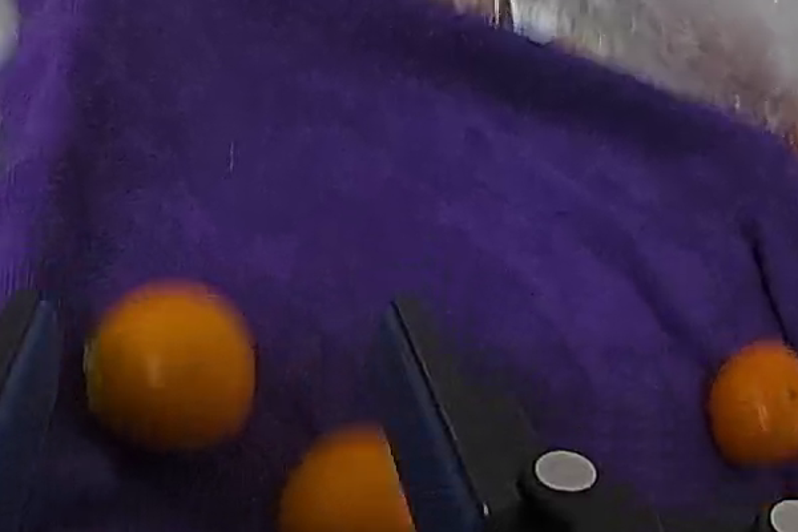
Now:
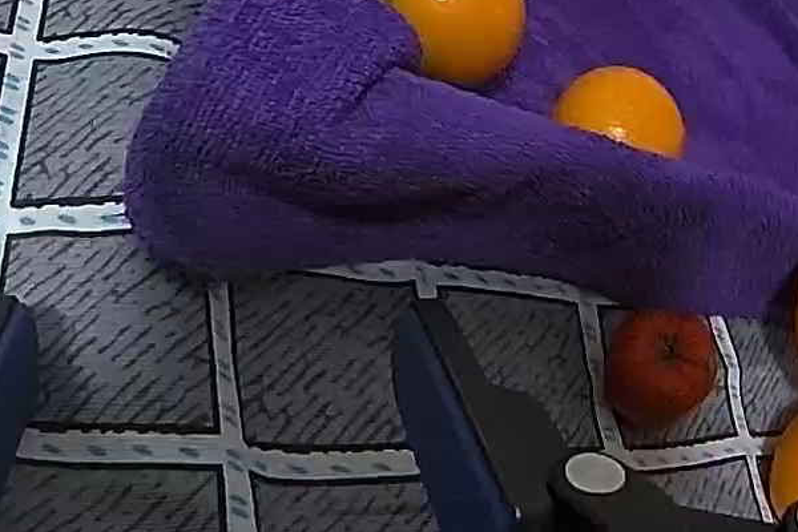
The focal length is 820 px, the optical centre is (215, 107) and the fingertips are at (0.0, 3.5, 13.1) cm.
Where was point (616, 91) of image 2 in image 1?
[344, 476]
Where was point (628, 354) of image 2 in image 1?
out of view
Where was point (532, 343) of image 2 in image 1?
out of view
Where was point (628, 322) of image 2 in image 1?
out of view
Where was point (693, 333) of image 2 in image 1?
out of view
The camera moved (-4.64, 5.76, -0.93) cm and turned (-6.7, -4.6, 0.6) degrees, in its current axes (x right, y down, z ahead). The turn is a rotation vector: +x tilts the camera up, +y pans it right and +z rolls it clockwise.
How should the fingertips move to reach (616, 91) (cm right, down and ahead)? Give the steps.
In image 1: (344, 476)
Lens distortion: too large to triangulate
Depth by eye ≈ 15.9 cm
Right of the camera ≈ 8.5 cm
Down from the camera ≈ -0.3 cm
Offset = (right, down, depth) - fingertips = (8.5, -0.3, 15.9) - (0.0, 3.5, 13.1) = (8.5, -3.8, 2.8) cm
Between the fingers? no
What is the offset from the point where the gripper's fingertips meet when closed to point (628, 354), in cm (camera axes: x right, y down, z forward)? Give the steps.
In image 1: out of view, so can't triangulate
Depth by eye ≈ 13.8 cm
Right of the camera ≈ 7.9 cm
Down from the camera ≈ 4.7 cm
Offset = (right, down, depth) - fingertips = (7.9, 4.7, 13.8) - (0.0, 3.5, 13.1) = (7.9, 1.2, 0.7) cm
Between the fingers? no
